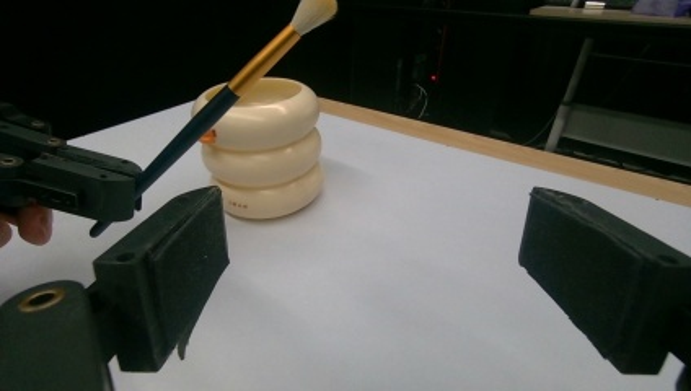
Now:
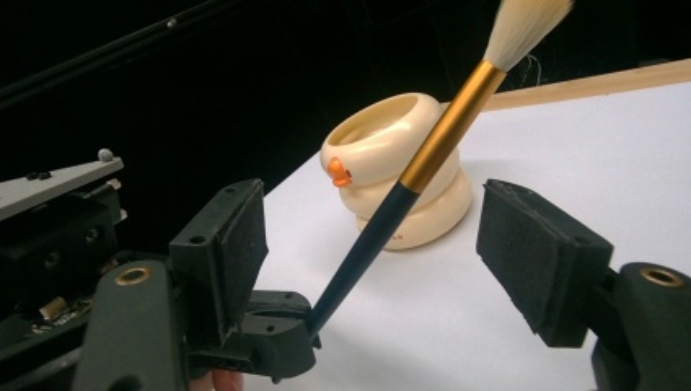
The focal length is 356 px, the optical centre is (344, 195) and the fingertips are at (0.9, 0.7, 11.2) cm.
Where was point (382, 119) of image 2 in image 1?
[263, 95]
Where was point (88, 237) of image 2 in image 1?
out of view
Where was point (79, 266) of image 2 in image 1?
out of view
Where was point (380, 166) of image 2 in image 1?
[247, 137]
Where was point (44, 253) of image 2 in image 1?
out of view
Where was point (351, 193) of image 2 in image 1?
[212, 152]
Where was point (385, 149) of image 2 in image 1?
[257, 123]
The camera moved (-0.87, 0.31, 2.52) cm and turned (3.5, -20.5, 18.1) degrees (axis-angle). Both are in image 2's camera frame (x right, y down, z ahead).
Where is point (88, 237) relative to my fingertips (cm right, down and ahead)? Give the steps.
In image 1: out of view, so can't triangulate
Depth: about 16.1 cm
Right of the camera = (x - centre x) * depth / focal length = (88 - 344) * 16.1 / 356 = -11.6 cm
Down from the camera = (y - centre y) * depth / focal length = (237 - 195) * 16.1 / 356 = 1.9 cm
From the fingertips = (right, down, depth) - fingertips = (-11.6, 1.9, 16.1) - (0.9, 0.7, 11.2) = (-12.5, 1.2, 4.9) cm
Would closing now pinch that exact spot? no
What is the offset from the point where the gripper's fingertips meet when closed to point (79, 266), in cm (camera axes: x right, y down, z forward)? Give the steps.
In image 1: out of view, so can't triangulate
Depth: about 15.9 cm
Right of the camera: about -12.0 cm
Down from the camera: about 3.2 cm
From the fingertips = (right, down, depth) - fingertips = (-12.0, 3.2, 15.9) - (0.9, 0.7, 11.2) = (-12.9, 2.5, 4.7) cm
Would closing now pinch that exact spot? no
